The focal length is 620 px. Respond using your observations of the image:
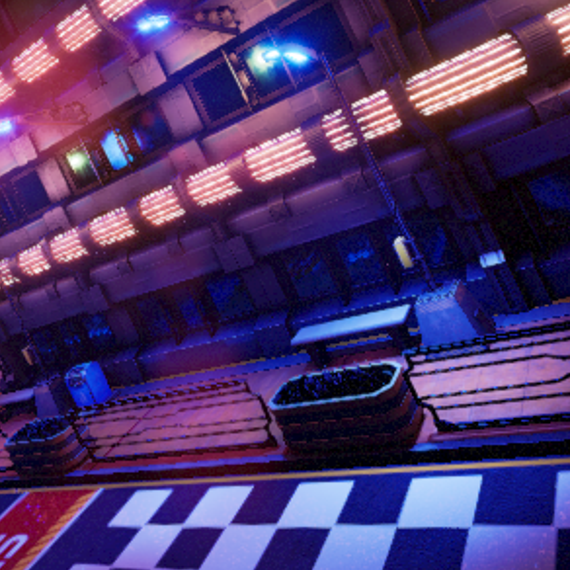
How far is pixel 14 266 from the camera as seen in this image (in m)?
17.1

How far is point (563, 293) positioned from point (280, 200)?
542 centimetres

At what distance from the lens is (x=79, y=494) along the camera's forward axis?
13.5 meters

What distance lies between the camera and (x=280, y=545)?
968cm

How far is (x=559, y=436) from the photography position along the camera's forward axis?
30.5ft

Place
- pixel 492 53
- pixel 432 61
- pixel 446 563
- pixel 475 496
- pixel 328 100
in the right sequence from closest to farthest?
1. pixel 446 563
2. pixel 475 496
3. pixel 492 53
4. pixel 432 61
5. pixel 328 100

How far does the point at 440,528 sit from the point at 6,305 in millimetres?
15065

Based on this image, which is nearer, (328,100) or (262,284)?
(328,100)

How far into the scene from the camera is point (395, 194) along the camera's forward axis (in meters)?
13.0

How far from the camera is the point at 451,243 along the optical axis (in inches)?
533

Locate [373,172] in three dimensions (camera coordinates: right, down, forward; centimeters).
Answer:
(156, -212, 1181)

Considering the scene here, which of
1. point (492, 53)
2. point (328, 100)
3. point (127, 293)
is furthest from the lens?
point (127, 293)

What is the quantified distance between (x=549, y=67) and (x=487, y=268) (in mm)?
3722

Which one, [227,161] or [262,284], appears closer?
[227,161]

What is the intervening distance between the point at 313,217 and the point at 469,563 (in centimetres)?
729

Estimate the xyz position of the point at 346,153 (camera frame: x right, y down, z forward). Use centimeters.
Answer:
(117, -267, 1261)

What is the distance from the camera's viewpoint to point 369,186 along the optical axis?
13.1 metres

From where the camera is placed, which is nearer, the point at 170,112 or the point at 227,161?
the point at 227,161

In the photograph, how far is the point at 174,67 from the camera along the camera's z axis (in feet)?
44.4

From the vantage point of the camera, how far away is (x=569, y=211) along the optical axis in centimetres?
1287

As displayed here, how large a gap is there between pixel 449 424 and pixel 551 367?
1851 mm

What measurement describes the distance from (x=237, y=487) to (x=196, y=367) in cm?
586

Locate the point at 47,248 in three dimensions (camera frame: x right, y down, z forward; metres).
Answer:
(-6.42, -0.94, 16.25)
